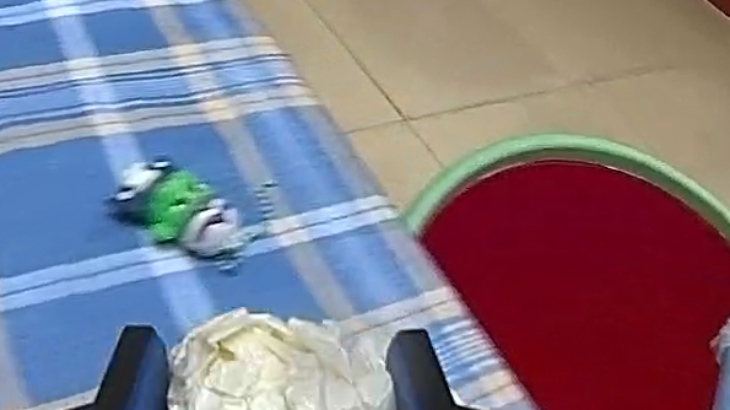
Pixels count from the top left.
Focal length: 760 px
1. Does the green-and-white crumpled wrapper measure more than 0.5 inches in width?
yes
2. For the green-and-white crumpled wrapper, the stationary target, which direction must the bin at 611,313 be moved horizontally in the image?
left
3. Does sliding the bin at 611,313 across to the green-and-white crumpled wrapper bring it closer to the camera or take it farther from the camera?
closer
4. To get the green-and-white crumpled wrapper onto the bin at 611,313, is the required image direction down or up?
down
